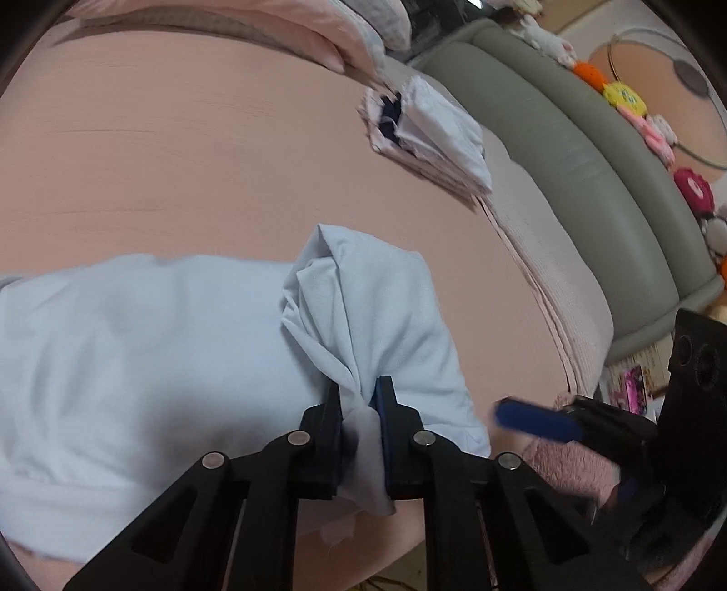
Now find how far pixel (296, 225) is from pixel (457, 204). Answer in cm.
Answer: about 33.0 centimetres
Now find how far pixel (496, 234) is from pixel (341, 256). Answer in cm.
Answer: about 46.7 centimetres
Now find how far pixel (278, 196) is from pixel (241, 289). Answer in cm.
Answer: about 11.5 centimetres
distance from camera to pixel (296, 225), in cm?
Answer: about 22.0 centimetres
